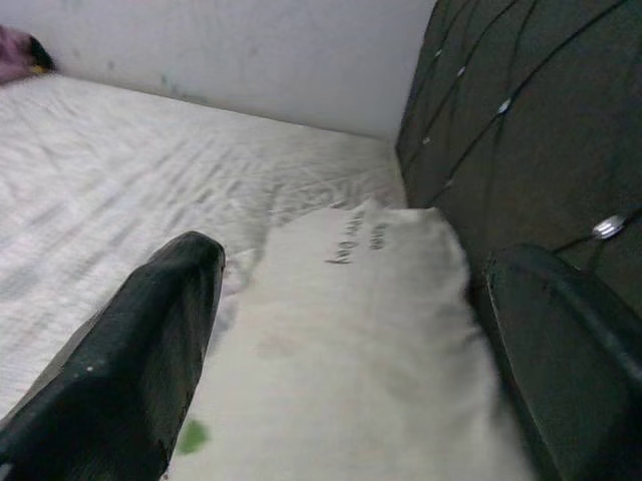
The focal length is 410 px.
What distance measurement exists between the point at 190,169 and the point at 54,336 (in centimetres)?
55.5

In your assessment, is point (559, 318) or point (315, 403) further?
point (315, 403)

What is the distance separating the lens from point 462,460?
1.006 feet

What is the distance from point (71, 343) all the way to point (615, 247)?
1.196 feet

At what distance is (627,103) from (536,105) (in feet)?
0.499

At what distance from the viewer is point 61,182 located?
86.7 cm

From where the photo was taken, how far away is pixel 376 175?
1.166 m

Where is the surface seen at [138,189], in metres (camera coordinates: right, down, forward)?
(-0.397, -0.101, 0.895)

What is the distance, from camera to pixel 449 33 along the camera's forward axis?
37.22 inches

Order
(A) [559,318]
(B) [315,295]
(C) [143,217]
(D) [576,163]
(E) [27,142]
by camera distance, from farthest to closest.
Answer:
1. (E) [27,142]
2. (C) [143,217]
3. (B) [315,295]
4. (D) [576,163]
5. (A) [559,318]

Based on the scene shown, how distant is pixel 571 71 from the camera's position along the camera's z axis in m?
0.419

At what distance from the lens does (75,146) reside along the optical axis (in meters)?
1.016

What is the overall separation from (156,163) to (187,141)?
0.169m

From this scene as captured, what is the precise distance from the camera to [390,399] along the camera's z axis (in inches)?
13.60

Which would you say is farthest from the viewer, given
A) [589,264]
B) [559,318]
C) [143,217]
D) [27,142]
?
[27,142]

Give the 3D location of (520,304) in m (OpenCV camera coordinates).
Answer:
(0.043, 0.015, 0.088)

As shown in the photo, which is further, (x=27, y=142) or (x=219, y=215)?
(x=27, y=142)

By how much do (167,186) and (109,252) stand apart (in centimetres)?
25.9

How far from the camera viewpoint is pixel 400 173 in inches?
47.43

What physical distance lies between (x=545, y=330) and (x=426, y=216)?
0.603 meters

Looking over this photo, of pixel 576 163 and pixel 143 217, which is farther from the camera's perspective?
pixel 143 217

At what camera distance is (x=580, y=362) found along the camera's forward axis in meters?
0.069

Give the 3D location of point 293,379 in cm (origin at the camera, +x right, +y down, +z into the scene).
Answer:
(-2.5, 13.2, 37.6)
